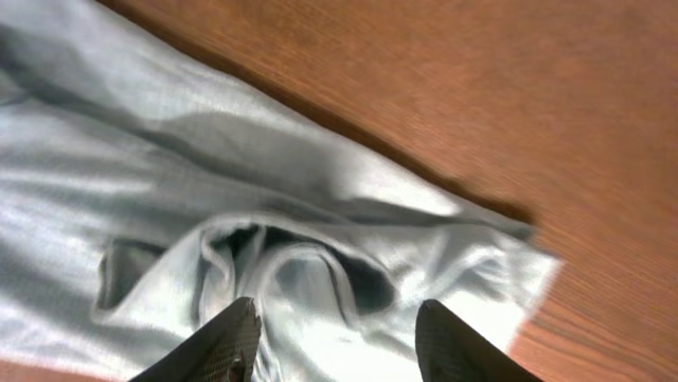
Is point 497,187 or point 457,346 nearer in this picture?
point 457,346

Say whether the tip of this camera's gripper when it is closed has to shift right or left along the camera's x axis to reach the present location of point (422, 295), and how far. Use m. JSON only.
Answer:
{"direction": "right", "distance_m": 0.043}

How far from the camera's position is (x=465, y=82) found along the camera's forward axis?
6.53 inches

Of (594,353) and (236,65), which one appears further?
(594,353)

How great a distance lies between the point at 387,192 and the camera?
0.17 metres

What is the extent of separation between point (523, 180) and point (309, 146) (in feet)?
0.39

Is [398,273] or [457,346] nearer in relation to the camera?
[457,346]

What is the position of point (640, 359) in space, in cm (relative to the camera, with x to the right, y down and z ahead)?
(21.4, 11.9, 24.0)

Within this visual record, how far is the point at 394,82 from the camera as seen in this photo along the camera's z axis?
0.16 m

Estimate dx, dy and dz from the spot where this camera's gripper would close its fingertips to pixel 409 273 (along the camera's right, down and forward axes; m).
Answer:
(0.035, 0.005, 0.069)

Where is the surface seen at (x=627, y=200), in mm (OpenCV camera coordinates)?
(170, 6, 199)

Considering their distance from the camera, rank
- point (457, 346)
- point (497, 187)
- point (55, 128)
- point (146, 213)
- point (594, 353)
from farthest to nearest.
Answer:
1. point (594, 353)
2. point (497, 187)
3. point (146, 213)
4. point (55, 128)
5. point (457, 346)

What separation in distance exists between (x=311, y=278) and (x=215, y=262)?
4.1 centimetres

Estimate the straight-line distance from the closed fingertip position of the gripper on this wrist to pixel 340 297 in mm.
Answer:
56

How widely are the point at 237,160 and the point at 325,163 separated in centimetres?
4.1

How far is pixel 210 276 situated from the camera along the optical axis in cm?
14.8

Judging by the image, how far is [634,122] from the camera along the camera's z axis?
7.26 inches

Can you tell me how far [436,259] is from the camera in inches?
6.59

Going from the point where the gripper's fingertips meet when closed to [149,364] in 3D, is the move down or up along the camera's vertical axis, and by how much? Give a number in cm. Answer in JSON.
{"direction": "down", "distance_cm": 5.6}

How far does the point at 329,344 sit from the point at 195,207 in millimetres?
94

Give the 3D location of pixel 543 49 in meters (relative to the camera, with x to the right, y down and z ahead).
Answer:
(0.101, -0.068, 0.166)

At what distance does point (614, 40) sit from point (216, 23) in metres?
0.19

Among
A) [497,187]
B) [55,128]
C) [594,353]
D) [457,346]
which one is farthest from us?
[594,353]

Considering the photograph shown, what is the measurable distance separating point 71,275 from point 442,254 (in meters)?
0.18

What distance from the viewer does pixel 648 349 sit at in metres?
0.24

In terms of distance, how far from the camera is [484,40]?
0.529 feet

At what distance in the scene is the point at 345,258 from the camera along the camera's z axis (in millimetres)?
155
